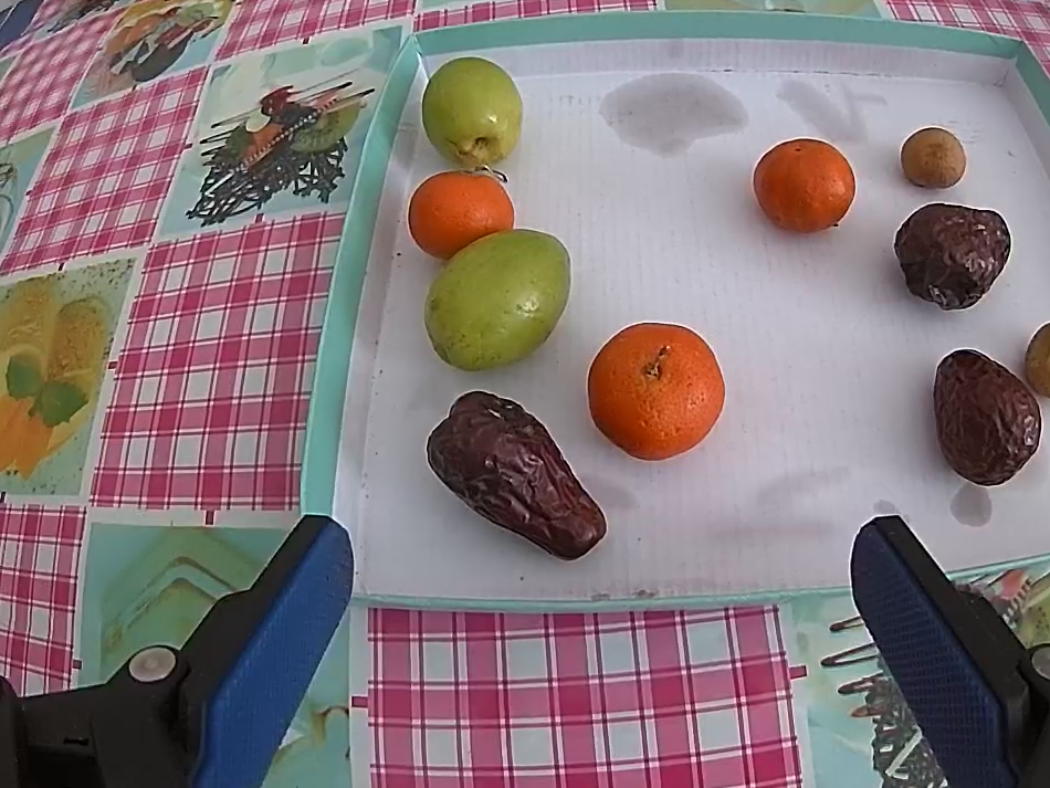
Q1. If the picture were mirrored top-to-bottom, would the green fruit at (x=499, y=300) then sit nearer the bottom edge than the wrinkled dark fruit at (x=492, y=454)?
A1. Yes

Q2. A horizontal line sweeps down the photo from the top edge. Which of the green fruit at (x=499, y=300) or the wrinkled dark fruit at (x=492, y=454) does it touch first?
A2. The green fruit

